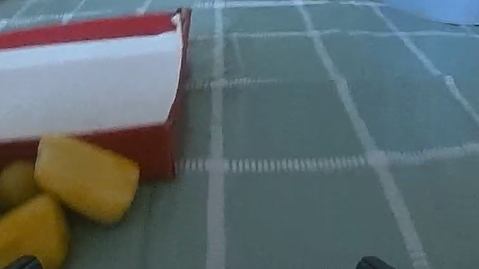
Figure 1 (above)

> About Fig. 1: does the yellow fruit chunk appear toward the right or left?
Left
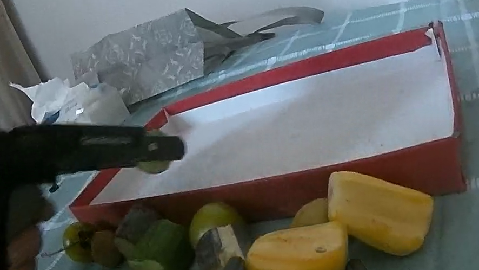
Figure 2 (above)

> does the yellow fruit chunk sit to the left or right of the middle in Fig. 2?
Right
